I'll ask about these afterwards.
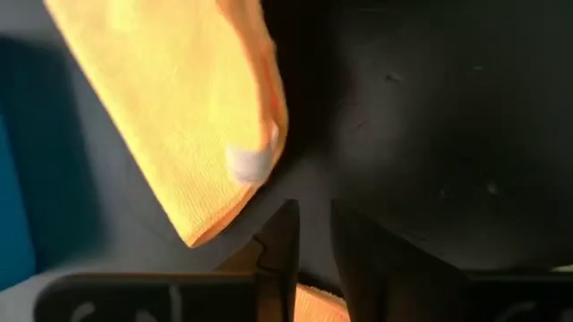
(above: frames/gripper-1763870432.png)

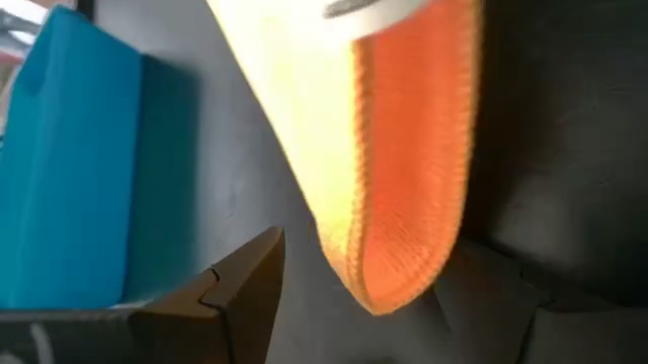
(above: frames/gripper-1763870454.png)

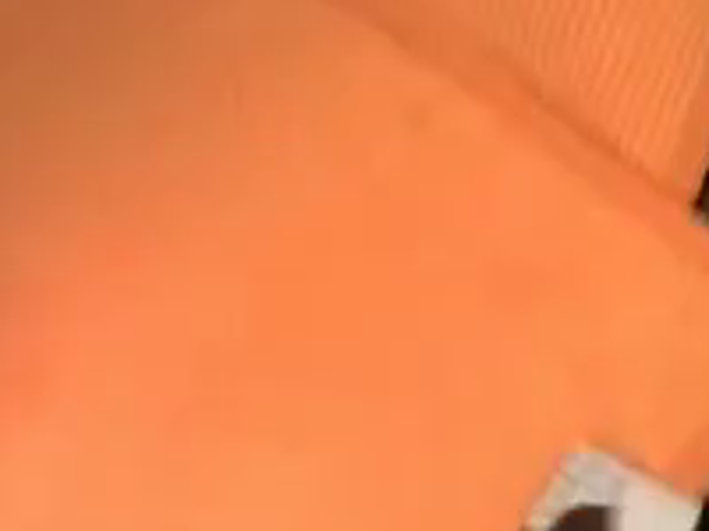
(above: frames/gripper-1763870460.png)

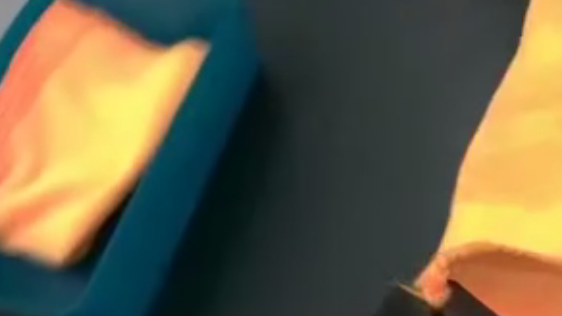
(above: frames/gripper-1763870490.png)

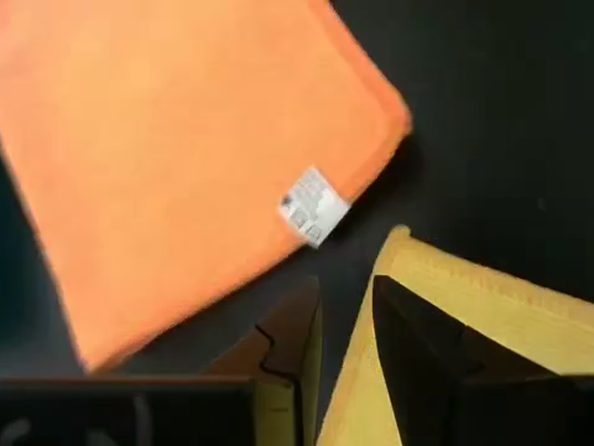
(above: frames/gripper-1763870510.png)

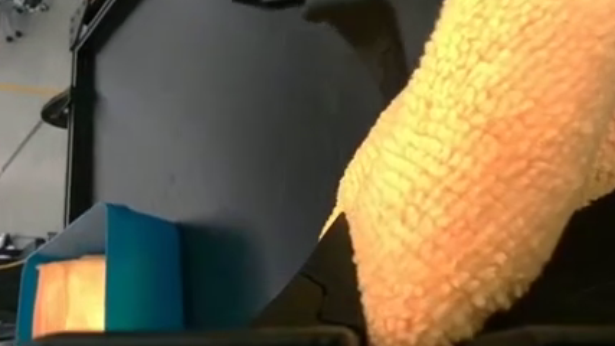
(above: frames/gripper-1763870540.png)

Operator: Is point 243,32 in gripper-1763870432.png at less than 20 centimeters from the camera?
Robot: yep
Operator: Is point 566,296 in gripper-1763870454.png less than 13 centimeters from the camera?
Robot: yep
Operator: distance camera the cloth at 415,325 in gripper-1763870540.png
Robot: That's 6.4 centimeters.
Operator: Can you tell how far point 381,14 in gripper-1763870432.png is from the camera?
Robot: About 12.8 centimeters from the camera.
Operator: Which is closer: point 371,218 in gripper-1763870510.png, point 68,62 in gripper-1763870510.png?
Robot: Point 371,218 in gripper-1763870510.png, by the look of it.
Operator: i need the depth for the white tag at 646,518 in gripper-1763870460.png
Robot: 15.6 centimeters from the camera.
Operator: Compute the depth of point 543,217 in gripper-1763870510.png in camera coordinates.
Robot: It's about 12.5 centimeters away.
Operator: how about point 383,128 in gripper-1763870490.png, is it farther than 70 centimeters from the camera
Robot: nope
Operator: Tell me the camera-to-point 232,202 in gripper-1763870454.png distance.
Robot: It's about 18.9 centimeters away.
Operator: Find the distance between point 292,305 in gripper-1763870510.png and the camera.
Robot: Close to 8.6 centimeters.
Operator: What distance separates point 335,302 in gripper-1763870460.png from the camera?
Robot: Around 17.0 centimeters.
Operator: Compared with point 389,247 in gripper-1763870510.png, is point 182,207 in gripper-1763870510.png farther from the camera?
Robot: yep
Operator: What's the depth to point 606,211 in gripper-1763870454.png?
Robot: It's about 8.6 centimeters away.
